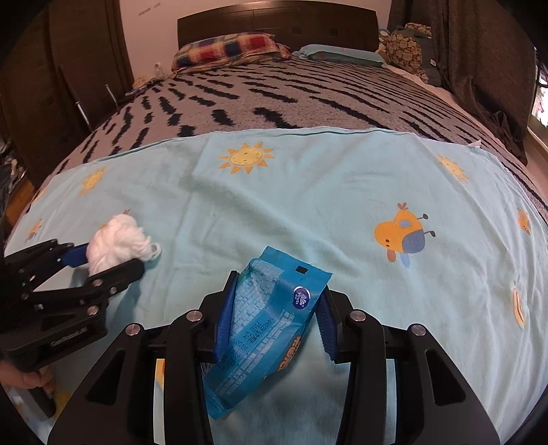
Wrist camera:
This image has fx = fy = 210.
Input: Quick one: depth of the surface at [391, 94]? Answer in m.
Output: Maybe 0.469 m.
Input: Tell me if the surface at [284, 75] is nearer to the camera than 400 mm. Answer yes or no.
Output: No.
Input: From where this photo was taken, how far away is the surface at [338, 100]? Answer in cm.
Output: The camera is 36.8 cm from the surface at [338, 100].
